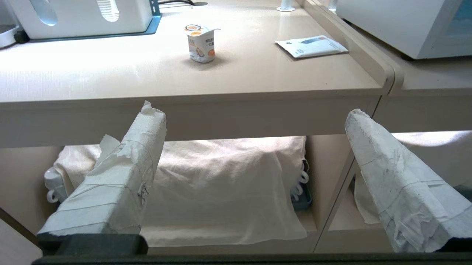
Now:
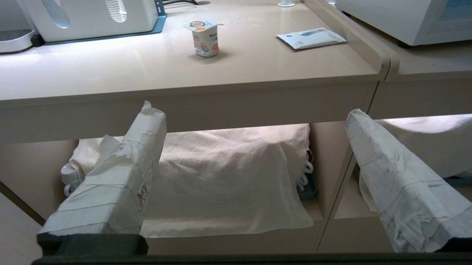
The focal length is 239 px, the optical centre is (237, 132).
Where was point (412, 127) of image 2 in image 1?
[411, 140]
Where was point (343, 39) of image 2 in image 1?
[345, 48]
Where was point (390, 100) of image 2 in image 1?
[392, 115]
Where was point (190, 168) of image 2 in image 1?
[181, 175]
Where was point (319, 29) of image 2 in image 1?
[320, 37]
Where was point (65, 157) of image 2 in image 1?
[49, 160]
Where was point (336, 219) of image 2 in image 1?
[330, 230]
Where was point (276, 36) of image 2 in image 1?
[275, 43]
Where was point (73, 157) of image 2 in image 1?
[58, 161]
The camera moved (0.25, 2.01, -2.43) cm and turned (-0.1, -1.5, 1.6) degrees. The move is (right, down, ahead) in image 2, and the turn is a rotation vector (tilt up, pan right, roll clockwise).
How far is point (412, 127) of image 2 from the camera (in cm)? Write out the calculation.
Match in image 1: (411, 140)
Lens distortion: small
Without the rotation = (411, 140) rotated by (0.1, 1.5, -1.6) degrees = (421, 135)
Parallax in x = 421 - 412 = 9 px, too small to triangulate
Depth by eye ≈ 66.3 cm
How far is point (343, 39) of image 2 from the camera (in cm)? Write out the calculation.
Match in image 1: (345, 48)
Lens distortion: small
Without the rotation = (345, 48) rotated by (0.1, 1.5, -1.6) degrees = (350, 43)
Parallax in x = 350 - 343 = 7 px, too small to triangulate
Depth by eye ≈ 49.9 cm
